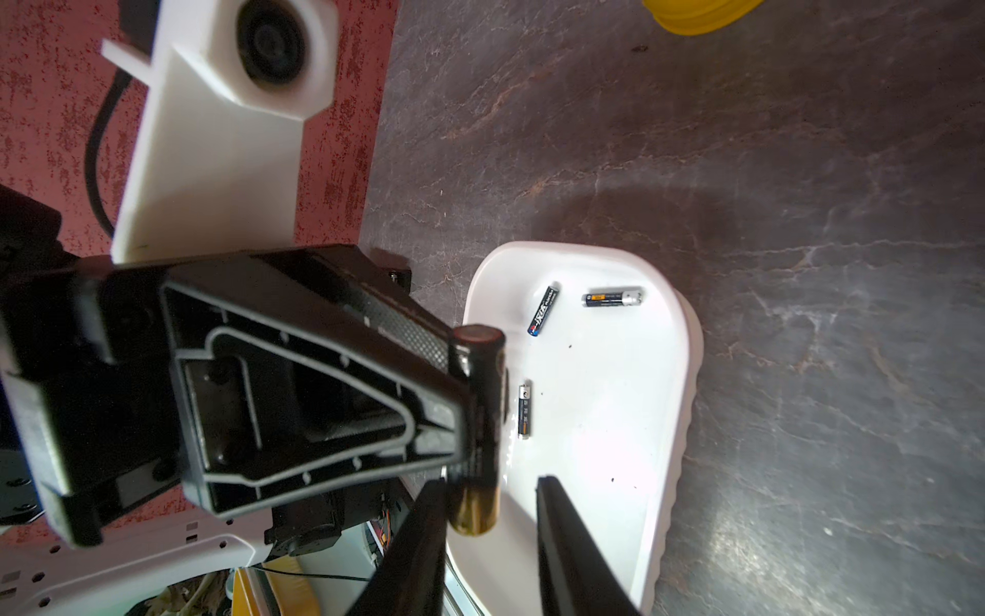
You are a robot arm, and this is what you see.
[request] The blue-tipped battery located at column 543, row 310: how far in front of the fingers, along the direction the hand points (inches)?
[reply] approximately 7.6 inches
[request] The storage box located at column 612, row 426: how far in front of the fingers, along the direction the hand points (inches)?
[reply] approximately 4.8 inches
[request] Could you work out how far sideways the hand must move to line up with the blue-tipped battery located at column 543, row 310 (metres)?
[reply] right by 0.046 metres
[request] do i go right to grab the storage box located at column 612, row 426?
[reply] yes
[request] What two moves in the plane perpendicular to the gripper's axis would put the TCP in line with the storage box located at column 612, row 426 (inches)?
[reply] right by 3.5 inches / down by 3.8 inches
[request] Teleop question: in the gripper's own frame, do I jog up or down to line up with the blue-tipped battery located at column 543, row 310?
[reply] down
